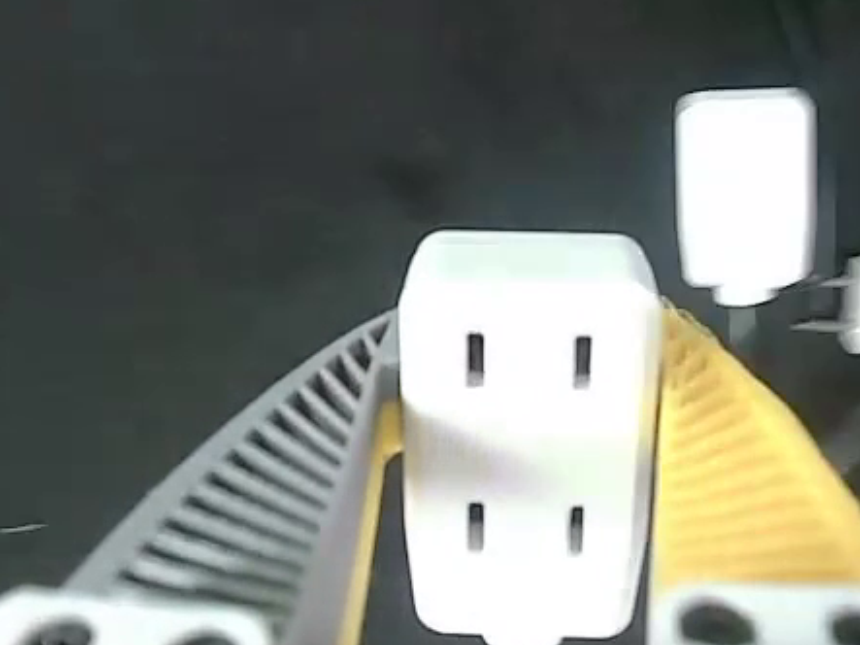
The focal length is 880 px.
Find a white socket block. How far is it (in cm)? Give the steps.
Pixel: (746, 156)
Edges: (745, 90), (745, 305)
Apparent size = 305 − 90 = 215 px
Physical size ≈ 5.9 cm
Distance from the camera = focal length × physical size / apparent size = 880 × 5.9 / 215 = 24.1 cm
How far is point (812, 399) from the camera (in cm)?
25.3
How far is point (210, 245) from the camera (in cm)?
28.5
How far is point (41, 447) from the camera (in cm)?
31.9
